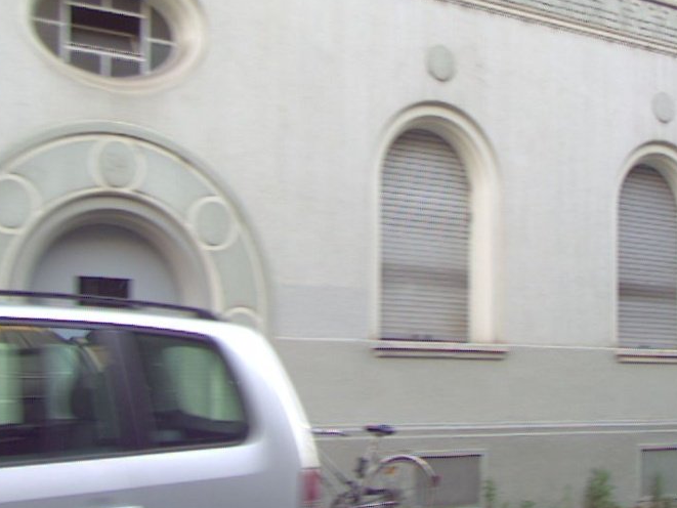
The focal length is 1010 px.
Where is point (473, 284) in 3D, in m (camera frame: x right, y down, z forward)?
(1.28, 0.29, 9.68)

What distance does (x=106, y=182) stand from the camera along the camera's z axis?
25.3 feet

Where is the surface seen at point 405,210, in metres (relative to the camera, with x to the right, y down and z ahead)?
(0.61, -0.38, 9.53)

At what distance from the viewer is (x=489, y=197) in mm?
9737

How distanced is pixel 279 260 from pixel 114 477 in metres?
4.98

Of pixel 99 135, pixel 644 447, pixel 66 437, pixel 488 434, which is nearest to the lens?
pixel 66 437

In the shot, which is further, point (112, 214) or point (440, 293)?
point (440, 293)

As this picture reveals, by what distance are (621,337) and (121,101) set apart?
5717mm

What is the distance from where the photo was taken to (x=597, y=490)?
389 inches

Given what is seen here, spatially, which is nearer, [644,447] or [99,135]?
[99,135]

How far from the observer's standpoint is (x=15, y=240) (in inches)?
288

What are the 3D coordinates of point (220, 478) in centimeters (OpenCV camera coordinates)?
(-44, 80, 369)

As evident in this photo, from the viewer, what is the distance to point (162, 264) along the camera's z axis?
26.9 ft

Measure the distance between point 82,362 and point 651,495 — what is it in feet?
26.5

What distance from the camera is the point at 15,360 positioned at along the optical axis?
15.4 ft

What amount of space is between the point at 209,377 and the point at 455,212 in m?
6.24

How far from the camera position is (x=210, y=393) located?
3.84 m

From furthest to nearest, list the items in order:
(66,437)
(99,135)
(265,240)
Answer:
(265,240)
(99,135)
(66,437)

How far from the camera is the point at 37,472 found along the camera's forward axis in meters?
3.34

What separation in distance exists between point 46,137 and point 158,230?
3.62ft

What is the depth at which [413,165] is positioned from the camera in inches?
379

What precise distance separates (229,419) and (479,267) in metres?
6.20

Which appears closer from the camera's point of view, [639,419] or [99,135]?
[99,135]
